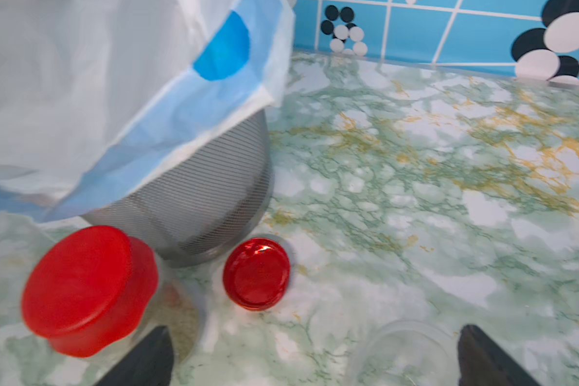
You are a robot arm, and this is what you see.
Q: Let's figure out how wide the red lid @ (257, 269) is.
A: 6 cm
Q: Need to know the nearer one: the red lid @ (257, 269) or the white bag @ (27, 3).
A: the white bag
